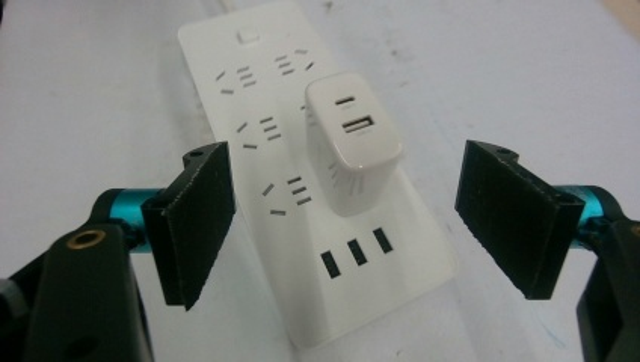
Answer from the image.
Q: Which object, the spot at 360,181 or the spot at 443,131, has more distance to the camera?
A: the spot at 443,131
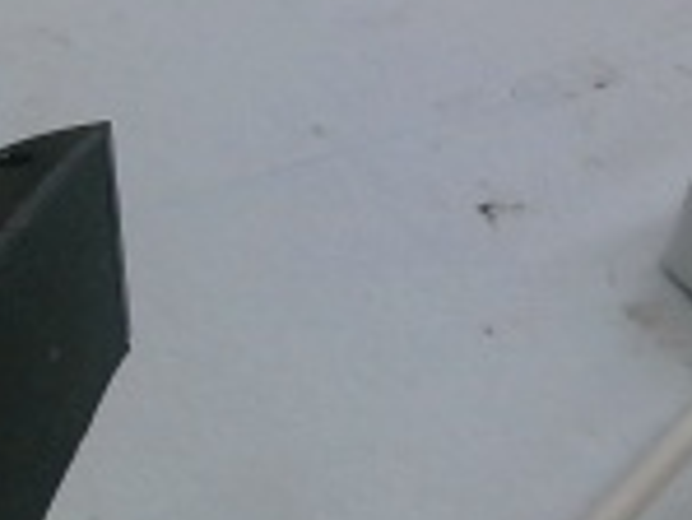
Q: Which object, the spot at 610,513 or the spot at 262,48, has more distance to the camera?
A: the spot at 262,48
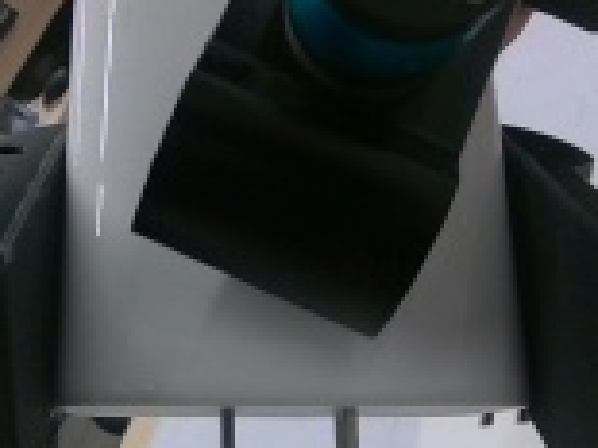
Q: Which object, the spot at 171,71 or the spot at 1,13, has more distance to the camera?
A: the spot at 1,13
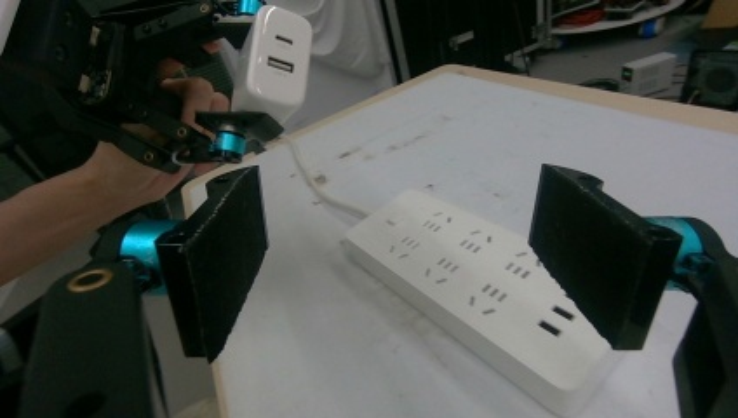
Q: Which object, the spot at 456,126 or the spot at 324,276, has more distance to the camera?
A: the spot at 456,126
